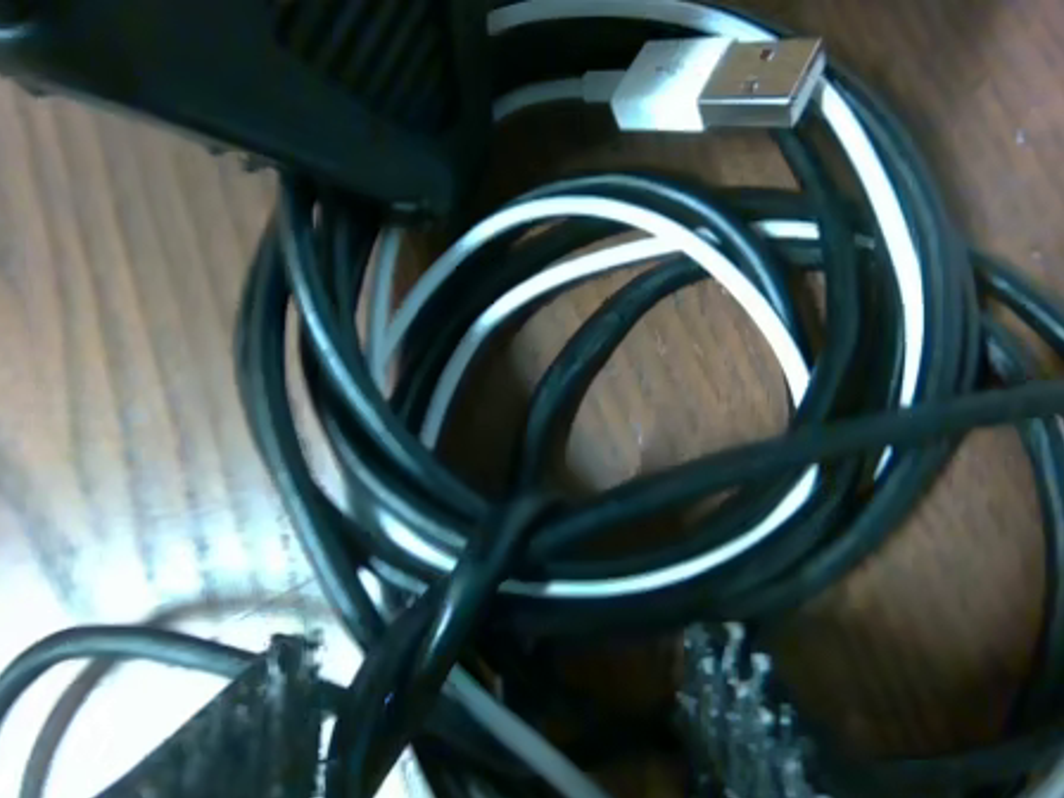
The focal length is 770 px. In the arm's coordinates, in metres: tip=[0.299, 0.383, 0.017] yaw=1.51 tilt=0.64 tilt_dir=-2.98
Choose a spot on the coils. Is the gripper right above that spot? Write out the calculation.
Coils: at (613, 407)
Going straight down, the gripper lands at: (493, 699)
Gap right in the picture ≈ 0.016 m
Gap up in the picture ≈ 0.042 m
Picture right, in the arm's axes = (cos(yaw), sin(yaw)) = (cos(1.51), sin(1.51)) = (0.061, 0.998)
Picture up, in the arm's axes = (-sin(yaw), cos(yaw)) = (-0.998, 0.061)
Move = gap right · picture right + gap up · picture up = 0.016 · (0.061, 0.998) + 0.042 · (-0.998, 0.061) = (-0.041, 0.019) m
New position = tip + move = (0.299, 0.383) + (-0.041, 0.019) = (0.258, 0.402) m
Distance to move = √((-0.041)² + 0.019²) = 0.045 m
Lined up (within 0.02 m)? 0.045 ≥ 0.02, so no
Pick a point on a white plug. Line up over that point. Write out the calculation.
White plug: at (720, 86)
Going straight down, the gripper lands at: (493, 699)
Gap right in the picture ≈ 0.031 m
Gap up in the picture ≈ 0.078 m
Picture right, in the arm's axes = (cos(yaw), sin(yaw)) = (cos(1.51), sin(1.51)) = (0.061, 0.998)
Picture up, in the arm's axes = (-sin(yaw), cos(yaw)) = (-0.998, 0.061)
Move = gap right · picture right + gap up · picture up = 0.031 · (0.061, 0.998) + 0.078 · (-0.998, 0.061) = (-0.076, 0.036) m
New position = tip + move = (0.299, 0.383) + (-0.076, 0.036) = (0.223, 0.419) m
Distance to move = √((-0.076)² + 0.036²) = 0.084 m
Lined up before the move (within 0.02 m)? 0.084 ≥ 0.02, so no
